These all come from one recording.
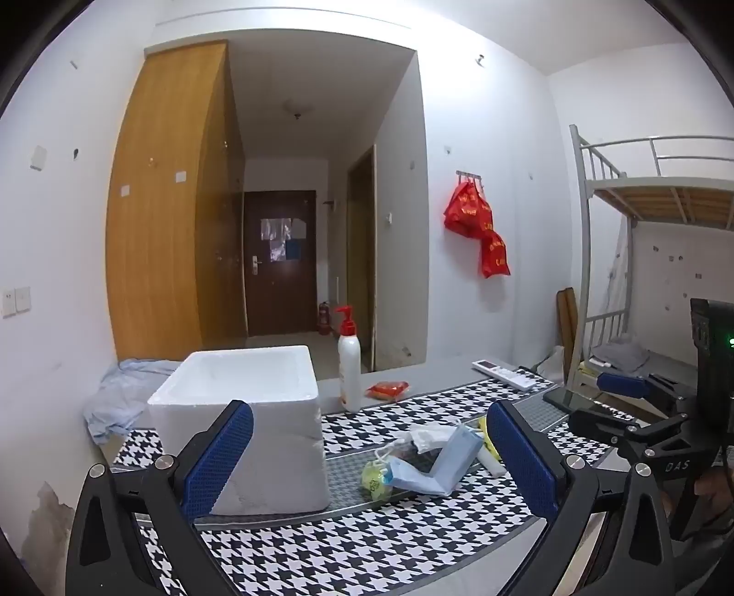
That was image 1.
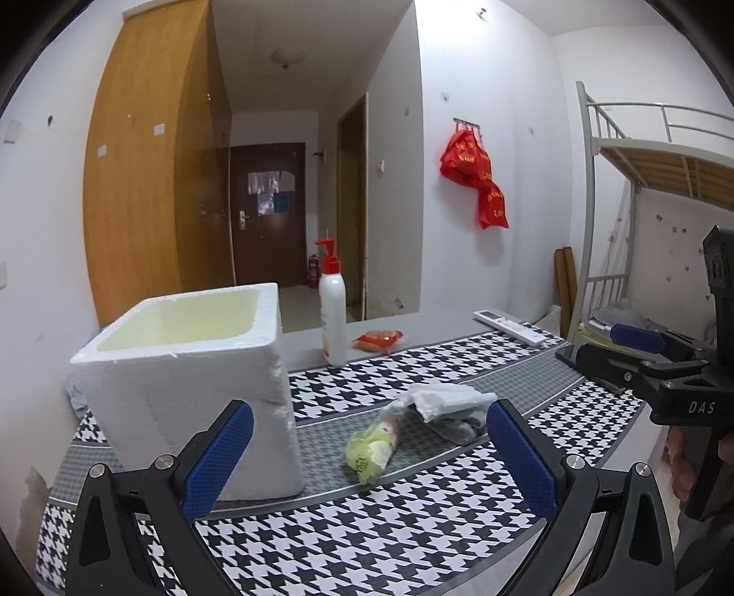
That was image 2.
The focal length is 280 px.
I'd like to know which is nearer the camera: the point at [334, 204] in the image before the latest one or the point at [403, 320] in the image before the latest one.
The point at [403, 320] in the image before the latest one.

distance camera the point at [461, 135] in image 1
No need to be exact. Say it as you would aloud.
One hundred forty-six centimetres.

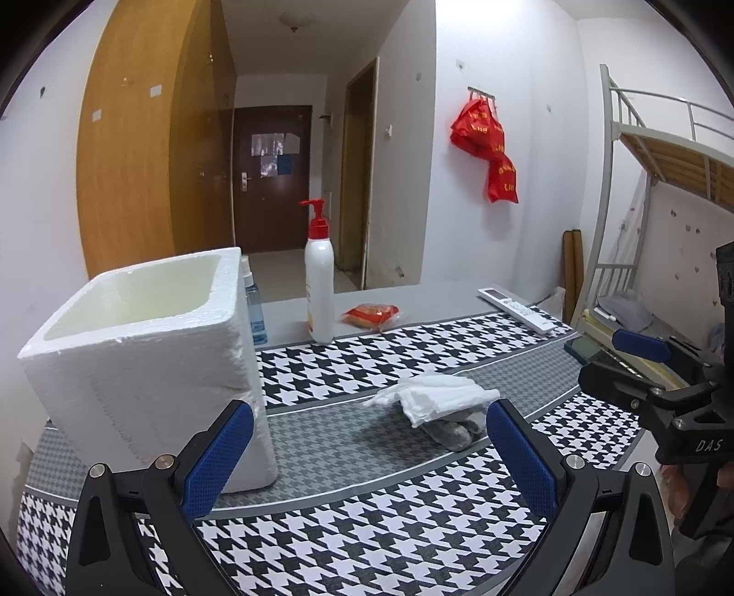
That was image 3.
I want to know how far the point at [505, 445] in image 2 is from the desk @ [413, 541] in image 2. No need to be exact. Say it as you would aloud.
Sixteen centimetres.

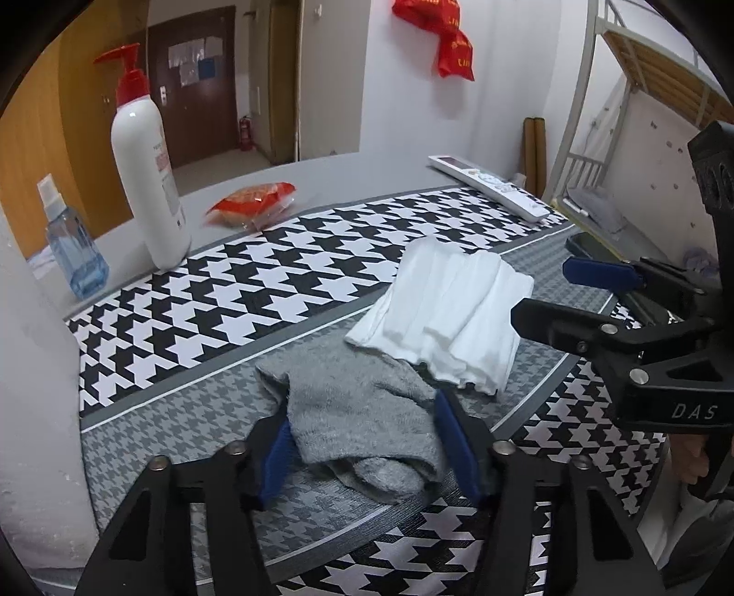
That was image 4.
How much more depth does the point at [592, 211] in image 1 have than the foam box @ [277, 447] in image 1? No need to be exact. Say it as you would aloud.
One hundred forty-eight centimetres.

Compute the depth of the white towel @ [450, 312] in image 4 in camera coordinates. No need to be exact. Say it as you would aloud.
Sixteen centimetres.

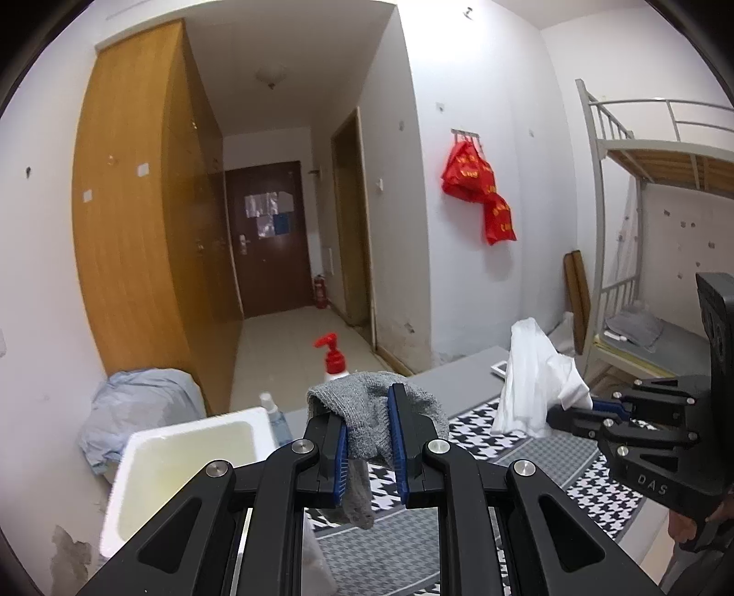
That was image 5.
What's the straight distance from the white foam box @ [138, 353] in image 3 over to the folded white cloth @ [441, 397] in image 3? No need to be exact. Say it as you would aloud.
Twenty-two centimetres.

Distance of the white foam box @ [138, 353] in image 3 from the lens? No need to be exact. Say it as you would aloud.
Eleven centimetres.

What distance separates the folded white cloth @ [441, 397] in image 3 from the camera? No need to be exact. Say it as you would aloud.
Twenty-two centimetres.

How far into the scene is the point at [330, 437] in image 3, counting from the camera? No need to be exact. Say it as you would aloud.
Twenty-six centimetres.

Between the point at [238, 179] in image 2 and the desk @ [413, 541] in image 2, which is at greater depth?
The point at [238, 179] in image 2.

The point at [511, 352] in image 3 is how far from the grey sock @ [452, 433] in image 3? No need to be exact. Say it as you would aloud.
Twenty-two centimetres.

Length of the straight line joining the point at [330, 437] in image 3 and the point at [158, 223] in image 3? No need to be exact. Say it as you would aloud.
One hundred thirty-three centimetres.

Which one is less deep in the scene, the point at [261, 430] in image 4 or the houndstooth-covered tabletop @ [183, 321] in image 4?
The point at [261, 430] in image 4.

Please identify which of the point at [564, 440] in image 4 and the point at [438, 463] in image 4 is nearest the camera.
The point at [438, 463] in image 4.

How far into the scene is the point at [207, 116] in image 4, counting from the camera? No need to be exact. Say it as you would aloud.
Two hundred twenty-six centimetres.

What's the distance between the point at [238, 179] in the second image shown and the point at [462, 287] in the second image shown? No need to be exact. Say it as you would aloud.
Three hundred nineteen centimetres.

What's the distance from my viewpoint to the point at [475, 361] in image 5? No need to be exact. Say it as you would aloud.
Sixty-four centimetres.

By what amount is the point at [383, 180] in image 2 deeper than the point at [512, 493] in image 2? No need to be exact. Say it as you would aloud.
One hundred fifty-five centimetres.

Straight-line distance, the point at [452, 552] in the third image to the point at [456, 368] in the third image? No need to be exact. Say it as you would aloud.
Twenty-four centimetres.

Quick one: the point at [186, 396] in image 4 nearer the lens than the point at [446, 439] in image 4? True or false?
False.

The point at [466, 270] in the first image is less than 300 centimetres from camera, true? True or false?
True.

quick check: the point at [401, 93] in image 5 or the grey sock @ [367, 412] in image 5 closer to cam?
The grey sock @ [367, 412] in image 5.

